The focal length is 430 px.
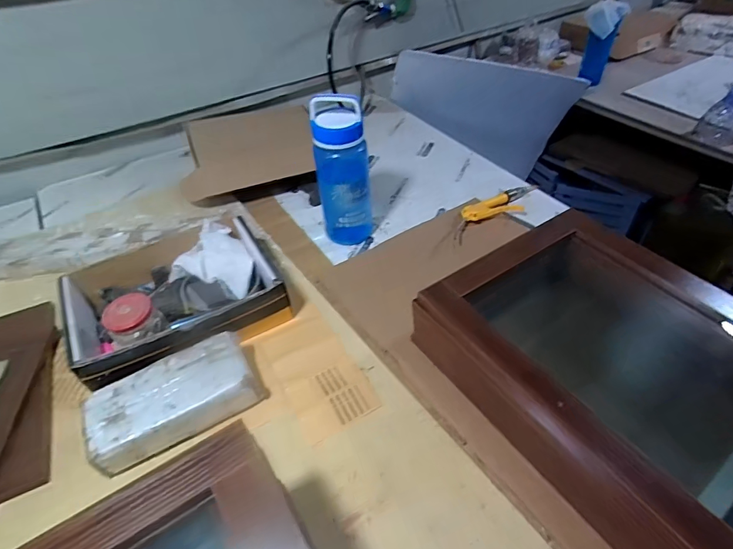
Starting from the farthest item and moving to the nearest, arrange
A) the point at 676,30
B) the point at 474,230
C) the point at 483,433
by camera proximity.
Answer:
the point at 676,30 > the point at 474,230 > the point at 483,433

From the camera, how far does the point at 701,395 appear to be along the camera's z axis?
65.4 centimetres

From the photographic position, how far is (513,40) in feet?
5.28

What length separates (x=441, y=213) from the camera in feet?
3.27

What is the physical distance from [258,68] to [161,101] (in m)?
0.28

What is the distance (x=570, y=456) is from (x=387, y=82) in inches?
53.26

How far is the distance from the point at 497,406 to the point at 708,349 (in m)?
0.34

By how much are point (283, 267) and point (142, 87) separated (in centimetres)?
72.1

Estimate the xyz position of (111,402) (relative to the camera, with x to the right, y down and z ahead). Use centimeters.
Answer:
(-33.4, 16.8, 59.0)

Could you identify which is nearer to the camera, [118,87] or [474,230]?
[474,230]

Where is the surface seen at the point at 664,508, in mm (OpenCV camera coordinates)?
(283, 223, 397)

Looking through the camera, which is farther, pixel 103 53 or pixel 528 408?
pixel 103 53

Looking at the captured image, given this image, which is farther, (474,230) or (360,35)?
(360,35)

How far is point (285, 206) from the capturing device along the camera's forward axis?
103.8 cm

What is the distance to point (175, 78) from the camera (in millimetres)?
1203

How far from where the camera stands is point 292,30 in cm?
123.4

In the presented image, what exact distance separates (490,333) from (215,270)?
47.3 cm

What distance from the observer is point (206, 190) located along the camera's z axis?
3.413 ft

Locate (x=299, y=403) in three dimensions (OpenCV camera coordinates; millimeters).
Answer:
(-94, 183, 619)

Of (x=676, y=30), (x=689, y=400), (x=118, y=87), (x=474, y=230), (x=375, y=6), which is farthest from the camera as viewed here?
(x=676, y=30)

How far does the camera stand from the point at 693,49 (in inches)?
64.08

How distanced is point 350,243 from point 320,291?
0.15 meters

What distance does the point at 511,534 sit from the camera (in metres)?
0.48
